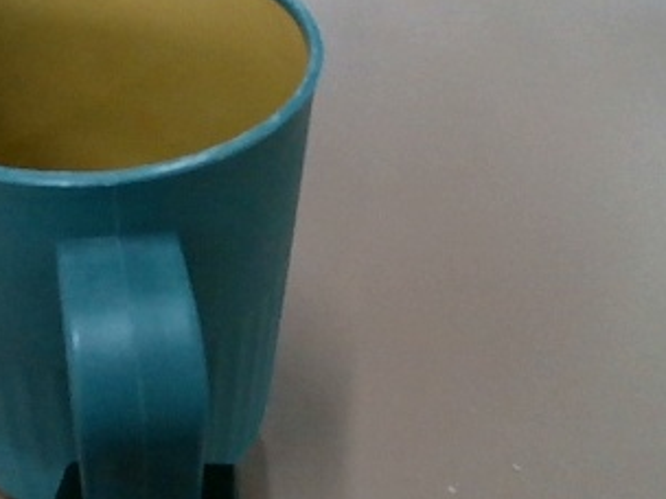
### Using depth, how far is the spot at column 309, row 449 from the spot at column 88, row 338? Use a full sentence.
The spot at column 309, row 449 and the spot at column 88, row 338 sit about 11.4 cm from each other.

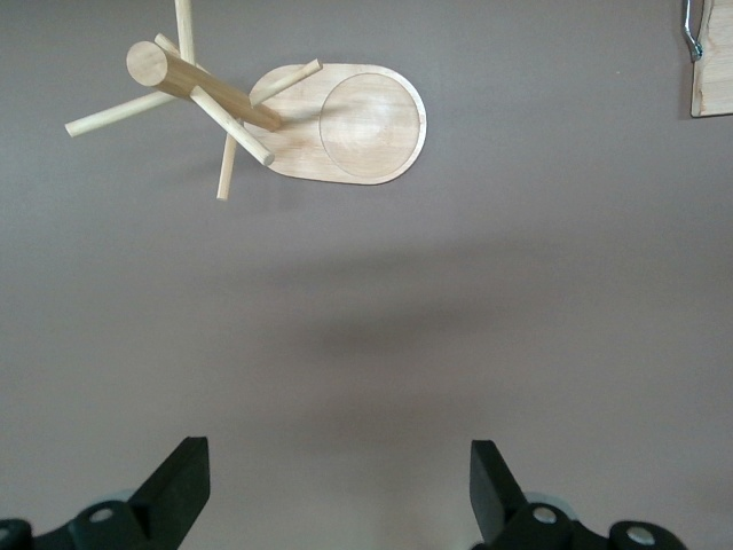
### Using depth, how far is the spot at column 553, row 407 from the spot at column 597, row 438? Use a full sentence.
The spot at column 553, row 407 and the spot at column 597, row 438 sit about 8.0 cm from each other.

